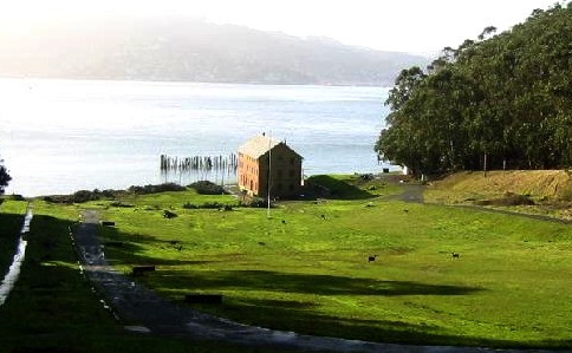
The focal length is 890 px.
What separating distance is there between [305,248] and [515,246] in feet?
52.0

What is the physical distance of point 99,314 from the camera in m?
33.1

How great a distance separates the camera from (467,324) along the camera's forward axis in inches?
1308

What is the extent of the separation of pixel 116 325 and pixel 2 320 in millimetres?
3838

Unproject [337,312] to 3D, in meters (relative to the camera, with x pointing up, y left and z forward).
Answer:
(-5.38, -2.03, 35.07)

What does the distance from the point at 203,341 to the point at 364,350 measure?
501 cm

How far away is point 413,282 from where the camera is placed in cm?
4630

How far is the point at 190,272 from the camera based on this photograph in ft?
166

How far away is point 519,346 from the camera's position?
2864 cm

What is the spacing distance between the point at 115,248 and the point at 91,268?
12181mm

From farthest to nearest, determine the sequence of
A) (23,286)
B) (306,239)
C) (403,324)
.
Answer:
(306,239)
(23,286)
(403,324)

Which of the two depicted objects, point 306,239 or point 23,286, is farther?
point 306,239

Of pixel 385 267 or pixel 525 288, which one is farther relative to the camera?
pixel 385 267

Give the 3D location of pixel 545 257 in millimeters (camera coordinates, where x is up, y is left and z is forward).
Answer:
(-5109, -16223, 55898)

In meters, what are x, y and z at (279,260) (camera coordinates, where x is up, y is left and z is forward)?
(-5.62, 0.44, 59.30)

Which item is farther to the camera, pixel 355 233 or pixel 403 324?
pixel 355 233

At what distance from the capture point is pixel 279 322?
31.4 meters

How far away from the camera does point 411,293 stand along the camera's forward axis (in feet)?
138

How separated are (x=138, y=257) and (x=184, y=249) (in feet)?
24.2

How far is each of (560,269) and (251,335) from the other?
2668 cm

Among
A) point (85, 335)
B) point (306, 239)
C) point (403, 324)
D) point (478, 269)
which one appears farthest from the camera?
point (306, 239)

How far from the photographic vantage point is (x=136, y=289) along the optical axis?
41.7 meters

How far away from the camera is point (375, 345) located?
91.9 feet
